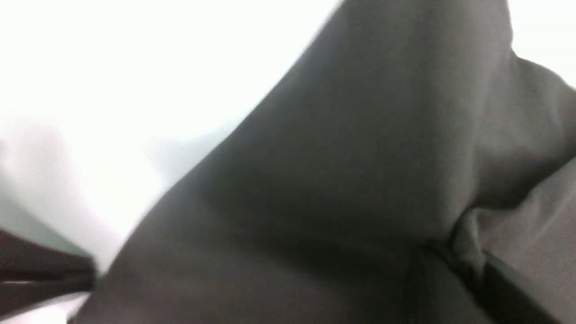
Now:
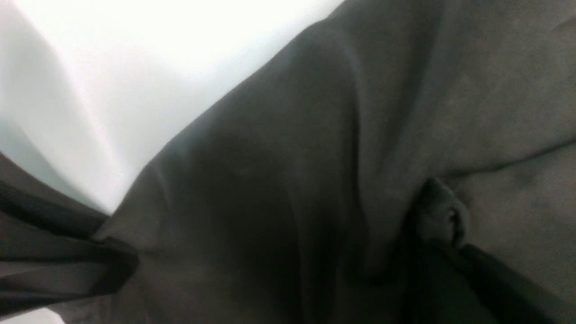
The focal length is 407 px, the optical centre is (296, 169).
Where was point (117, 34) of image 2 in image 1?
out of view
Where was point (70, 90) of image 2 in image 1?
out of view
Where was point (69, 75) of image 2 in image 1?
out of view
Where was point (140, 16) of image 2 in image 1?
out of view
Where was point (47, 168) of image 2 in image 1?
out of view
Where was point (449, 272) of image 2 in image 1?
on the gripper
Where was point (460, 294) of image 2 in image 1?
on the gripper
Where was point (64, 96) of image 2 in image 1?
out of view
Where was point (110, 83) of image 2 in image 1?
out of view
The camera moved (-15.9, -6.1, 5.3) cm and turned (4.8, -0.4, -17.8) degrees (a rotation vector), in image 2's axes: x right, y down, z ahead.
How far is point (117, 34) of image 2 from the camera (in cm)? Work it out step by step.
Match in image 1: out of view, so can't triangulate
Depth by eye ≈ 20.7 cm
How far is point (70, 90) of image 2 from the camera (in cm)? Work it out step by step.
Match in image 1: out of view, so can't triangulate
Depth by eye ≈ 20.8 cm
